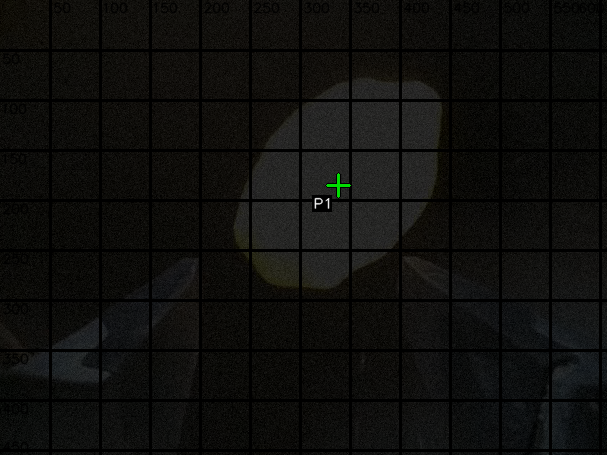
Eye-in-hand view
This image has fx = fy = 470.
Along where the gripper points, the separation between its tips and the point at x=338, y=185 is 28 millimetres.
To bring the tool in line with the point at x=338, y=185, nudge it right.
